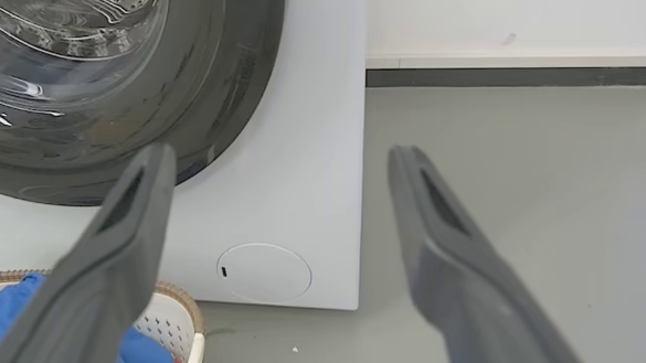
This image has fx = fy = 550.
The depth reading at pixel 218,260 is 0.656m.
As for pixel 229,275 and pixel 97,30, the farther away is pixel 229,275.
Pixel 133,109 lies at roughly 0.483m from the camera.
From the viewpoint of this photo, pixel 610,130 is 1.033m away.
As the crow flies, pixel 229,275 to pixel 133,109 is 0.267m.
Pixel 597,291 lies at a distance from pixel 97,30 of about 0.701m.
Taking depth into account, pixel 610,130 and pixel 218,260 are 0.773m apart.
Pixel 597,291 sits 0.765m from the camera.
